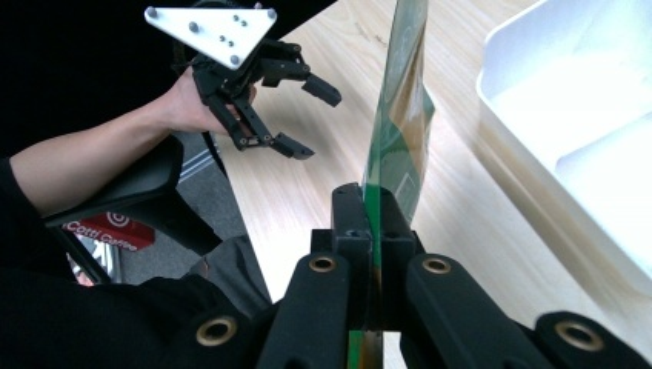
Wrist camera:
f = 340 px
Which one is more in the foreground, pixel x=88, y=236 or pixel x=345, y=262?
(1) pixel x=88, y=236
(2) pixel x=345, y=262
(2) pixel x=345, y=262
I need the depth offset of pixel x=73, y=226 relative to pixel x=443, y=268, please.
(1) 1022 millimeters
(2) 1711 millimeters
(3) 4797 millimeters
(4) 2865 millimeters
(1) 1022 millimeters
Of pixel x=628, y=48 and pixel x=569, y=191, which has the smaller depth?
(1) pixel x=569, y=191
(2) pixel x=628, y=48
(1) pixel x=569, y=191
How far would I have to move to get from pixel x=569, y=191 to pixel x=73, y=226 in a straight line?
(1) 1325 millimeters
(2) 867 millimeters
(1) 1325 millimeters
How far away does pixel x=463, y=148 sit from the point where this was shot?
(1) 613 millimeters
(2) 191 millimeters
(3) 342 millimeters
(3) 342 millimeters
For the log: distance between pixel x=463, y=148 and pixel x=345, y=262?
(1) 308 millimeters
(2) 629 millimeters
(1) 308 millimeters
